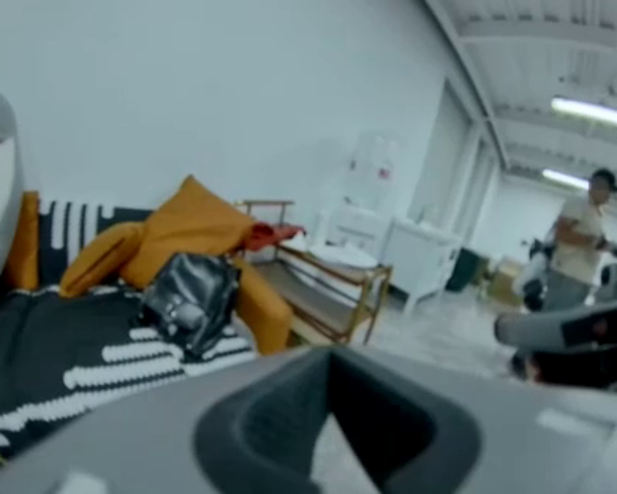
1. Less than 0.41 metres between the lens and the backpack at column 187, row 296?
No
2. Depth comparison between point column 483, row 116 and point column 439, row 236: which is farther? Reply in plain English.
Point column 483, row 116, I'd say.
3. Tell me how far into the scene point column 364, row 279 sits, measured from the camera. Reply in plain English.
0.77 metres.
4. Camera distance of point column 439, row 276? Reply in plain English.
Around 2.36 metres.
